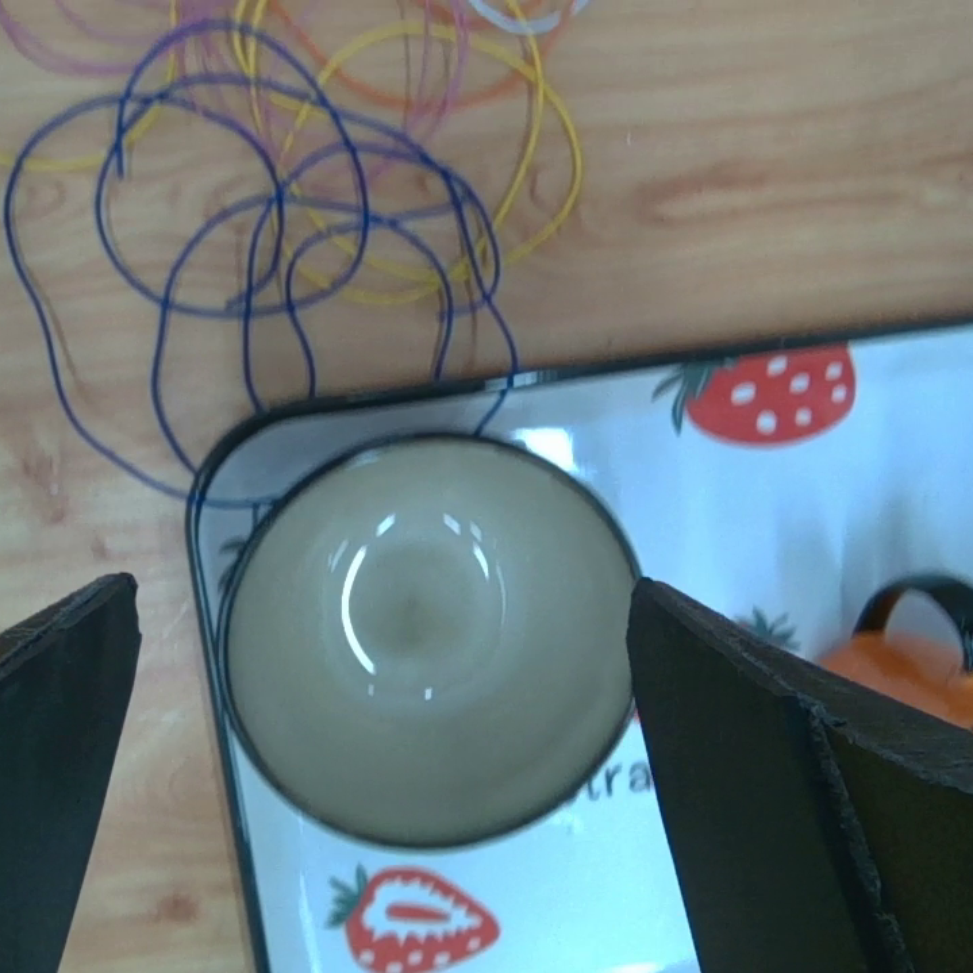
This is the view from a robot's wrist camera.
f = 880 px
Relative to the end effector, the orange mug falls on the right.
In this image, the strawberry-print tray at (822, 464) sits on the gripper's right.
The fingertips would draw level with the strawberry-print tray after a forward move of 15 cm.
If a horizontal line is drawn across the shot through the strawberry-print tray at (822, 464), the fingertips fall below it.
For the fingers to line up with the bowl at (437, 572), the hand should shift 2 cm right.
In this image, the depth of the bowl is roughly 31 cm.
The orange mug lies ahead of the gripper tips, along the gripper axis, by 5 cm.
